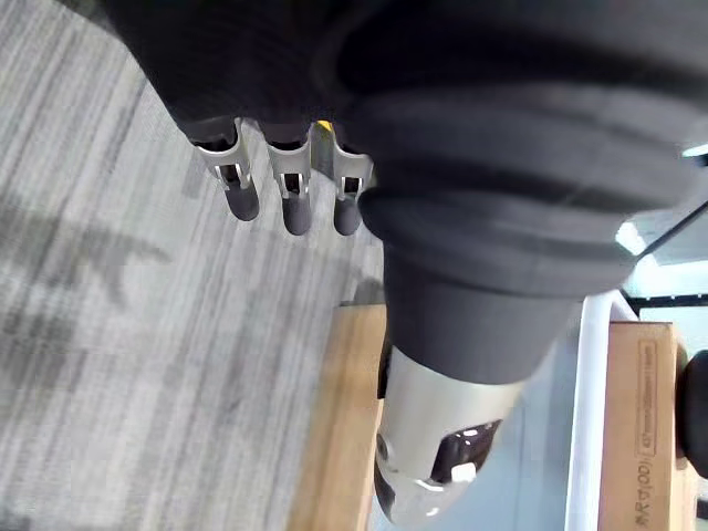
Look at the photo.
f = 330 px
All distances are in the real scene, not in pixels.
Distance (pixel (184, 208), pixel (518, 471))	64.8 cm.
pixel (548, 253) depth value	6.2 cm.
range to pixel (481, 409)	8.6 cm.
pixel (184, 208) camera range	58.9 cm.
viewer distance to pixel (212, 328)	60.5 cm.
